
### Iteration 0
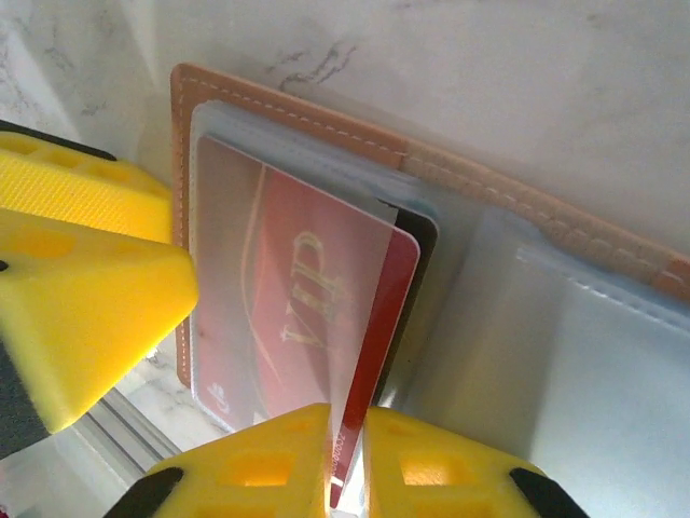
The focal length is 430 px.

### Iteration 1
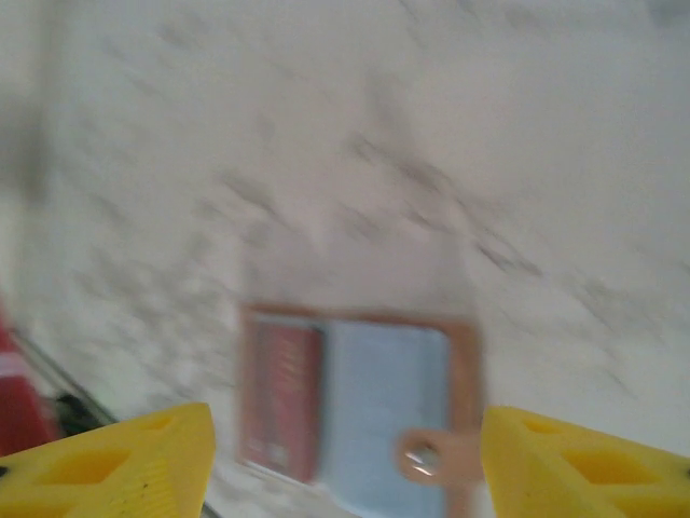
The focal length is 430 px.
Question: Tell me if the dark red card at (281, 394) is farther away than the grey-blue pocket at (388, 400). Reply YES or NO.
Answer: YES

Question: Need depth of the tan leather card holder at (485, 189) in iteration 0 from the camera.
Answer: approximately 7.0 cm

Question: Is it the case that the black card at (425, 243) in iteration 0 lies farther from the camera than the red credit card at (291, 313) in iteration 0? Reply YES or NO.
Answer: NO

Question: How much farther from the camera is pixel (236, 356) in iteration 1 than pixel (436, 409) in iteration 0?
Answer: 21.8 cm

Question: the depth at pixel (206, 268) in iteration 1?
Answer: approximately 32.5 cm

